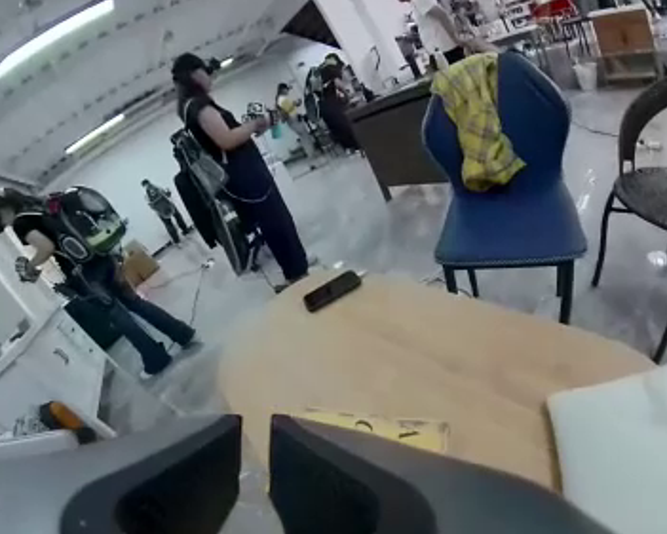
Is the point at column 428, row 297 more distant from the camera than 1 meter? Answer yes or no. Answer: No
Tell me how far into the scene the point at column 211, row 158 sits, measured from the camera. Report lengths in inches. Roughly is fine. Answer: Roughly 50 inches.
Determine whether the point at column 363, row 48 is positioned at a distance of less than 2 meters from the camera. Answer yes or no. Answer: No
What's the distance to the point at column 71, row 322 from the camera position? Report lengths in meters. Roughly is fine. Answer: I'd estimate 1.59 meters.
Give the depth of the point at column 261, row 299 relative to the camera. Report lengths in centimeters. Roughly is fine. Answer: 187 centimeters, roughly.
